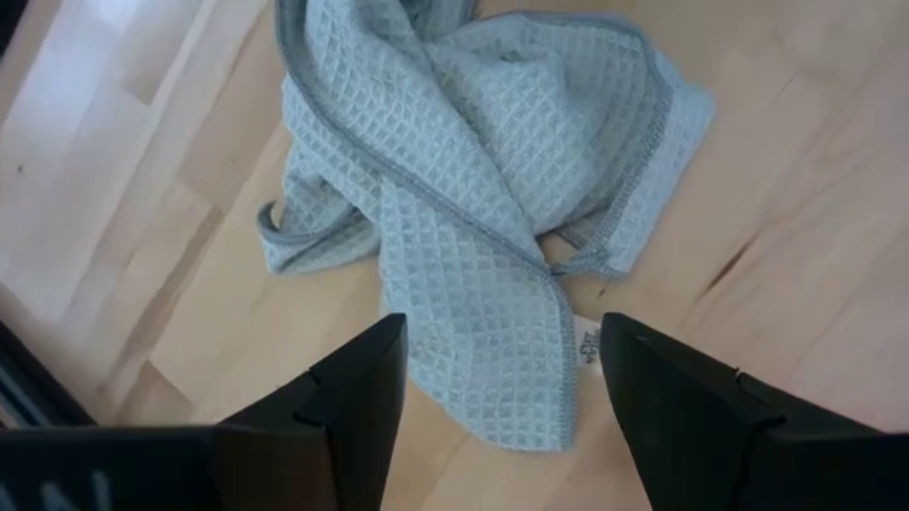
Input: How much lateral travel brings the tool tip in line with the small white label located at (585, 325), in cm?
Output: 5.1 cm right
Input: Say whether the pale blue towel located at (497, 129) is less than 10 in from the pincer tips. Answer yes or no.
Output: yes
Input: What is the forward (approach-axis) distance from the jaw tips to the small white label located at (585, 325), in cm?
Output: 10.0 cm
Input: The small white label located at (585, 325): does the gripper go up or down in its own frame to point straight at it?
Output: down
